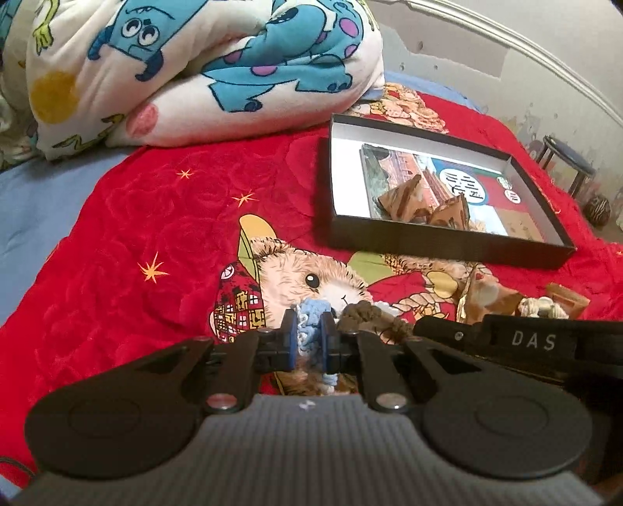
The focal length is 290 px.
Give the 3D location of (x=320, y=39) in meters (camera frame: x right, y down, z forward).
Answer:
(0.018, -0.291, 0.332)

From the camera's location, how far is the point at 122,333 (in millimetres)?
168

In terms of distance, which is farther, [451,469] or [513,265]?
[513,265]

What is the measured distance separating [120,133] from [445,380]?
47.0 centimetres

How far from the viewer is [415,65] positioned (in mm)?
980

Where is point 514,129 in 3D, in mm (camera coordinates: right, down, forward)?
(1074, -613, 1132)

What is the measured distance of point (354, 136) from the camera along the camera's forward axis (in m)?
0.397

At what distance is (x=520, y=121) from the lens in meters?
1.095

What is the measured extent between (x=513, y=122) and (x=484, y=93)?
0.256 meters

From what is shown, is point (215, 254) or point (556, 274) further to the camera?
point (556, 274)

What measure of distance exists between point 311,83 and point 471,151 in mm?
273

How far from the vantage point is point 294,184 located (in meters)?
0.323

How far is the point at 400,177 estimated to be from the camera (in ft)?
1.141

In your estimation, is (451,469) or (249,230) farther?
(249,230)

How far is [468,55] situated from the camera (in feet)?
2.985

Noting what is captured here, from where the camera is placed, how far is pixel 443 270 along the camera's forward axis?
259 mm

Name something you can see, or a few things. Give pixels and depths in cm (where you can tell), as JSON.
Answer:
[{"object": "red bed blanket", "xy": [129, 218], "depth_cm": 24.5}, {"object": "blue crocheted scrunchie", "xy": [312, 312]}]

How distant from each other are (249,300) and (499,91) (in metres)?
1.462
